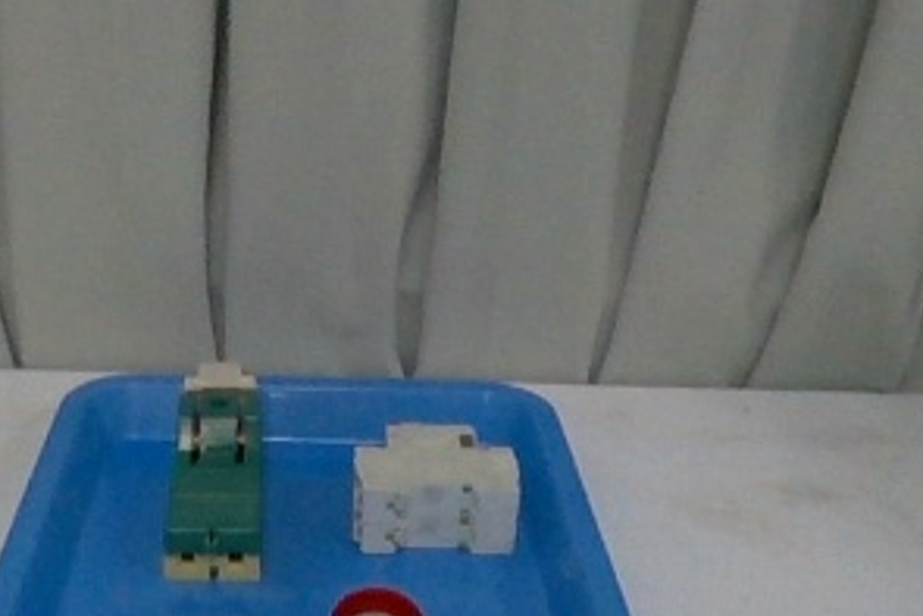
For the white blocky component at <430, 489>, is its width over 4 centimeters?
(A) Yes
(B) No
(A) Yes
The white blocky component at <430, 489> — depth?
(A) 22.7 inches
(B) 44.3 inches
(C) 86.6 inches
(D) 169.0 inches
(A) 22.7 inches
